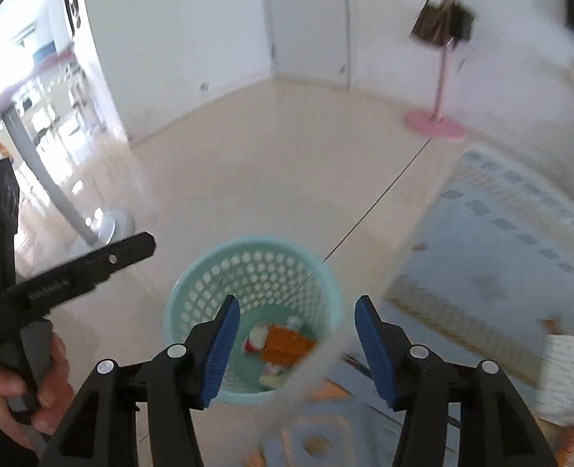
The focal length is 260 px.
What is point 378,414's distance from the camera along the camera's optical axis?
0.449 feet

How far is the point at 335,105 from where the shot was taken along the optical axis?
54.48 inches

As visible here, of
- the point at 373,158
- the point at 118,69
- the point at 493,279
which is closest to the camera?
the point at 493,279

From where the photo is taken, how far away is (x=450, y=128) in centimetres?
109.4

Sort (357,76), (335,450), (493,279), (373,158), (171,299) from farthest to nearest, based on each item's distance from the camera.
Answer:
(357,76) > (373,158) > (171,299) > (493,279) > (335,450)

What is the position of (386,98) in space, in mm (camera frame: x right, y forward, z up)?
(651, 1439, 906)

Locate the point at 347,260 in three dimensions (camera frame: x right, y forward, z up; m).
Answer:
(0.164, 0.685, -0.072)

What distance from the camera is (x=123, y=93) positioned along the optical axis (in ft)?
3.979

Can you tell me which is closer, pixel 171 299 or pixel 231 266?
pixel 171 299

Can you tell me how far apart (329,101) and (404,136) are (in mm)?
576

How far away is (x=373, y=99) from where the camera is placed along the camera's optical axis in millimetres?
1435

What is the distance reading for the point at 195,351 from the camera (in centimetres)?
7.8

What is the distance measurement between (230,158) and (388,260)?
816mm

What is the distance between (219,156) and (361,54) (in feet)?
3.849

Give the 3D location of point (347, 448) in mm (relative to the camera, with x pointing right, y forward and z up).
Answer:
(39, 123, -145)

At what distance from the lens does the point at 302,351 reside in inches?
18.30

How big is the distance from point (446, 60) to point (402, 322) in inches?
52.60

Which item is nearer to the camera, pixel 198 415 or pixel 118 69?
pixel 198 415

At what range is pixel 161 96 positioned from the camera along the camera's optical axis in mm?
1424

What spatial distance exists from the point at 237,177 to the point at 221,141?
0.372 metres

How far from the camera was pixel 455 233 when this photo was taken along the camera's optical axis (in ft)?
0.745

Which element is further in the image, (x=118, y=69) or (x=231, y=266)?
(x=118, y=69)

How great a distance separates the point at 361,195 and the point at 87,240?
105.3cm
